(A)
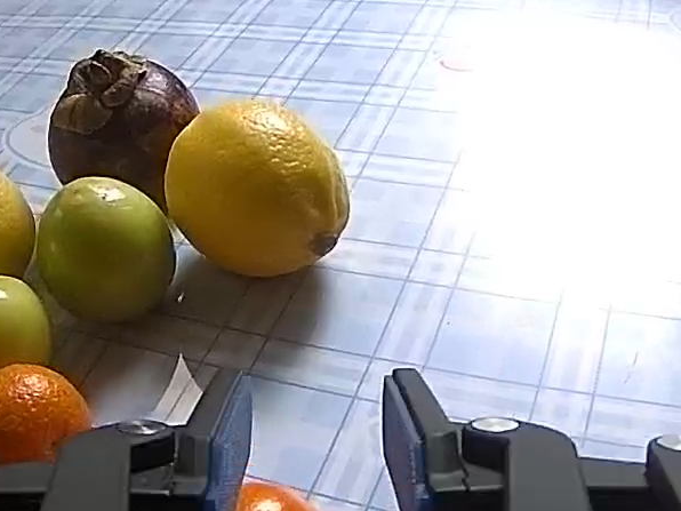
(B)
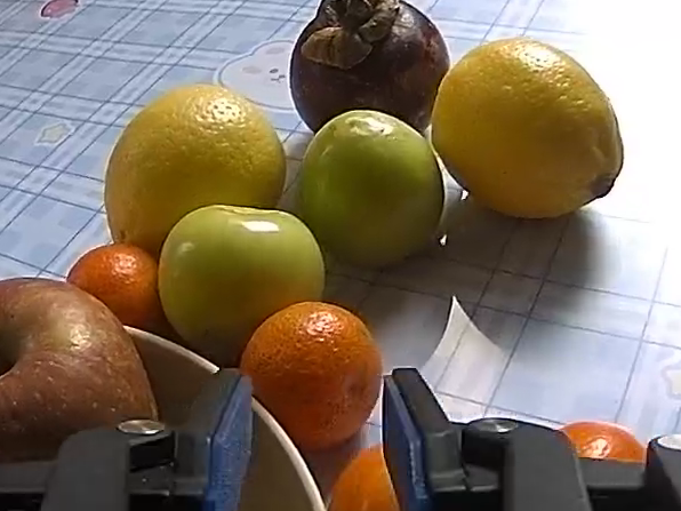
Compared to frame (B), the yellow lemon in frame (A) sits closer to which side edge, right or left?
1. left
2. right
1.

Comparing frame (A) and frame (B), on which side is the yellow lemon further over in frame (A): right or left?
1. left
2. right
1.

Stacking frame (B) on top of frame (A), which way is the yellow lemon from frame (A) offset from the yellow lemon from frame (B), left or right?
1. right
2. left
2.

